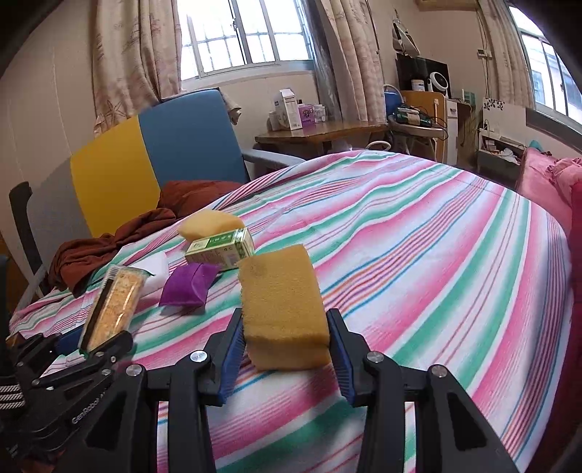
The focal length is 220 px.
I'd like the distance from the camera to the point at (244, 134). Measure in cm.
112.3 cm.
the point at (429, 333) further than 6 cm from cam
yes
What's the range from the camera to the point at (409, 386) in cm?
Its depth is about 6.1 cm.
